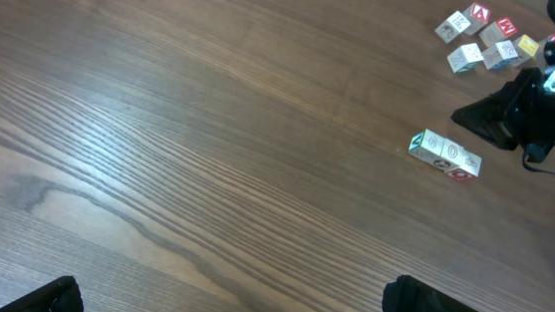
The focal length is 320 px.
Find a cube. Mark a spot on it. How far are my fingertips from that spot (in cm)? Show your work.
Where the fingertips would meet: pixel (234, 294), depth ≈ 9.5 cm
Cube: pixel (466, 56), depth ≈ 48.7 cm
Ahead = object depth − fingertip depth = 48.7 − 9.5 = 39.2 cm
Right of the fingertips ≈ 35.0 cm
Down from the fingertips ≈ -22.2 cm
Total distance = √(ahead² + right² + down²) = √(39.2² + 35.0² + (-22.2)²) = 57.0 cm
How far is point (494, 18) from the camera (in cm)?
55.6
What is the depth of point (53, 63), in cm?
41.8
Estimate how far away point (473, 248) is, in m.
0.44
